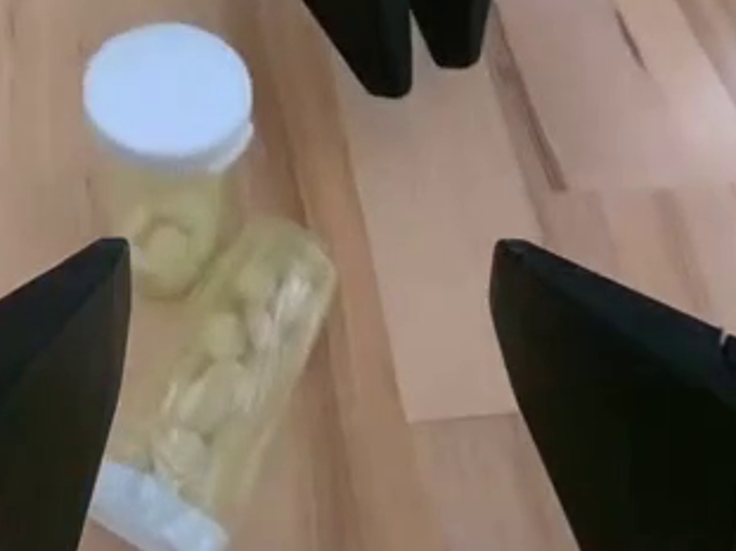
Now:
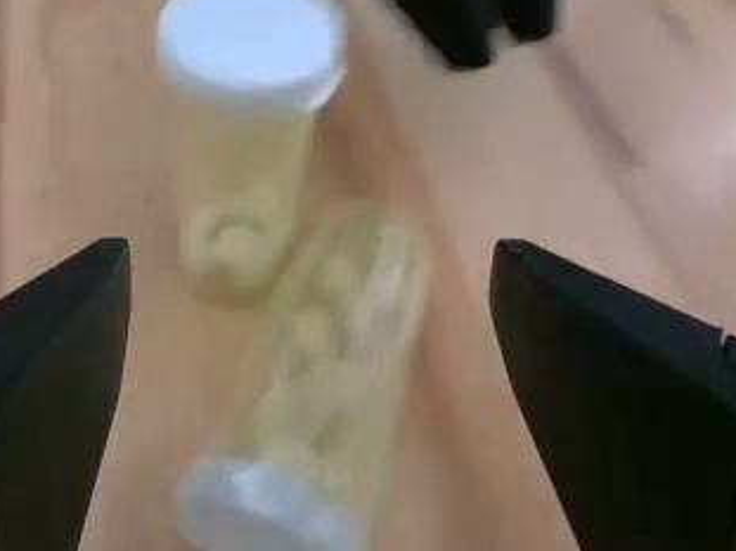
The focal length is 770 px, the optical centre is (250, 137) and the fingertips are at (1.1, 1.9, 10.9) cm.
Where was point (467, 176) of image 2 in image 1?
[392, 183]
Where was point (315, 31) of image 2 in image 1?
[232, 91]
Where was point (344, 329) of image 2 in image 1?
[248, 335]
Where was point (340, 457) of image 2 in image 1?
[224, 453]
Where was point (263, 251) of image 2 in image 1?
[189, 253]
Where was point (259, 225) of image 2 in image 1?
[186, 229]
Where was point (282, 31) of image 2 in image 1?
[198, 94]
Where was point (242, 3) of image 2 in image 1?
[165, 59]
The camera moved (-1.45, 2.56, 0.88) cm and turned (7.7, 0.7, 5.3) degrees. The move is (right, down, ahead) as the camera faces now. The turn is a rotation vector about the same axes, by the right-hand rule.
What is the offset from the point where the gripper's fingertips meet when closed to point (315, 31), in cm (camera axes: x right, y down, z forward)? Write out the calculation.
In image 1: (232, 91)
Lens distortion: small
Without the rotation = (232, 91) rotated by (-7.7, -0.7, -5.3) degrees = (223, 197)
Parallax in y = 197 − 31 = 166 px
Pixels from centre = 197 − 137 = 60 px
Depth = (focal length × move down − pixels from centre × move ahead) / parallax = (770 × 2.56 − 60 × 0.88) / 166 = (1971.2 − 52.8) / 166 = 1918.4 / 166 = 11.6 cm
Right of the camera = (x − centre x) × depth / focal length = (315 − 250) × 11.6 / 770 = 1.0 cm
Down from the camera = (y − centre y) × depth / focal length = (31 − 137) × 11.6 / 770 = -1.6 cm
From the fingertips = (right, down, depth) − fingertips = (1.0, -1.6, 11.6) − (1.1, 1.9, 10.9) = (-0.1, -3.5, 0.7) cm
Would closing now pinch that exact spot? no
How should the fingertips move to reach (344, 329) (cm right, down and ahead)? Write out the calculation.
In image 1: (248, 335)
Lens distortion: small
Without the rotation = (248, 335) rotated by (-7.7, -0.7, -5.3) degrees = (262, 450)
Parallax in y = 450 − 329 = 121 px
Pixels from centre = 450 − 137 = 313 px
Depth = (focal length × move down − pixels from centre × move ahead) / parallax = (770 × 2.56 − 313 × 0.88) / 121 = (1971.2 − 275.44) / 121 = 1695.76 / 121 = 14.0 cm
Right of the camera = (x − centre x) × depth / focal length = (344 − 250) × 14.0 / 770 = 1.7 cm
Down from the camera = (y − centre y) × depth / focal length = (329 − 137) × 14.0 / 770 = 3.5 cm
From the fingertips = (right, down, depth) − fingertips = (1.7, 3.5, 14.0) − (1.1, 1.9, 10.9) = (0.6, 1.6, 3.1) cm
Would closing now pinch that exact spot? no
